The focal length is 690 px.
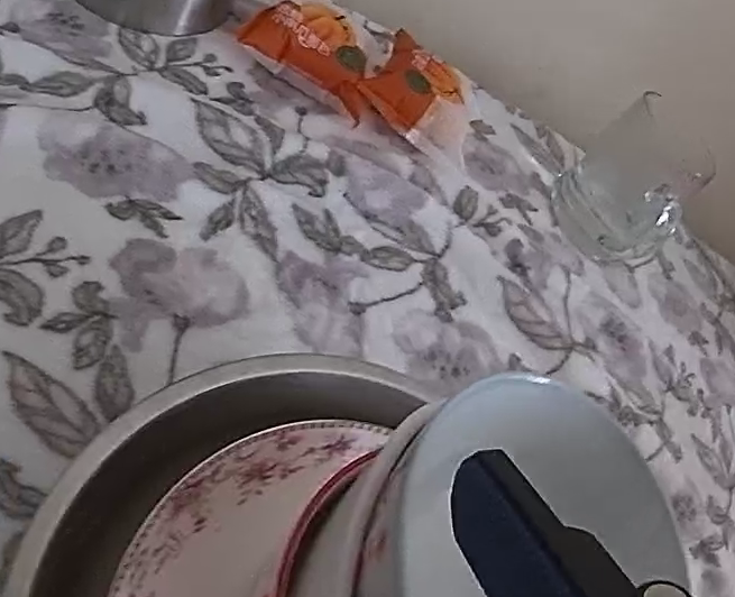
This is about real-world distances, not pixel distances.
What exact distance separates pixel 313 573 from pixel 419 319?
9.09 inches

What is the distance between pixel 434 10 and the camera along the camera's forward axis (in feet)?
1.84

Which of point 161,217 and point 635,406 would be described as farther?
point 635,406

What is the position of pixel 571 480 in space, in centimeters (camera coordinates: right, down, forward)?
(6.4, 5.4, 19.9)

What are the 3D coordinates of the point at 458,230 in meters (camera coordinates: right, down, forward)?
(0.058, -0.041, 0.431)

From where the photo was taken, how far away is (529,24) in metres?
0.56

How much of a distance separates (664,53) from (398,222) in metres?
0.34

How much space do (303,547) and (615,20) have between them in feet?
1.75

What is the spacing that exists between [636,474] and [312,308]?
199 millimetres

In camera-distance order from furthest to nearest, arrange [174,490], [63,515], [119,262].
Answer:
1. [119,262]
2. [174,490]
3. [63,515]

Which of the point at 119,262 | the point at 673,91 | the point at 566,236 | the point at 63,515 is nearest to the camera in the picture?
the point at 63,515

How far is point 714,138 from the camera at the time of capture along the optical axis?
61.8 cm

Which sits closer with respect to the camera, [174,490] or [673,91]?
[174,490]

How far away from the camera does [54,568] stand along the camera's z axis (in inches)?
7.03

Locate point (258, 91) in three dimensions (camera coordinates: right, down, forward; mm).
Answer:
(-66, -131, 421)

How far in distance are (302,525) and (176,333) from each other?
14.5 centimetres

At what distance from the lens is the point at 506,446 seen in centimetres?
18.7

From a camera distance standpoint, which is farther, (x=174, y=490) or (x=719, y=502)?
(x=719, y=502)

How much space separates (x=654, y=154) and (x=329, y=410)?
0.32 m

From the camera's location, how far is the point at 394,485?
15.1cm

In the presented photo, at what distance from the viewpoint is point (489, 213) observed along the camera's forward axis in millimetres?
461

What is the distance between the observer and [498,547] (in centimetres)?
10.3

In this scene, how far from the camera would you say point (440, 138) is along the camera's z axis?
1.467 feet
